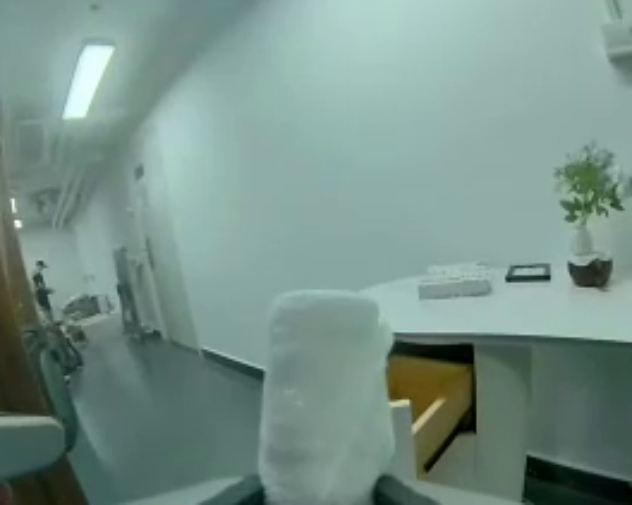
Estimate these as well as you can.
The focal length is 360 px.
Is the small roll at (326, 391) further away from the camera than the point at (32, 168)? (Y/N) N
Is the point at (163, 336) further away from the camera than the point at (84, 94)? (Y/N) Y
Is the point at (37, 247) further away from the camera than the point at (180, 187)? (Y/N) Y
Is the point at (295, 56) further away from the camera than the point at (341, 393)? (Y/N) Y
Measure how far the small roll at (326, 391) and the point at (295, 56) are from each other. 1.75 m
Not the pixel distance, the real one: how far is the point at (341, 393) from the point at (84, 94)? 3.12 m
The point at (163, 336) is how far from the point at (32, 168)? 2.57 m
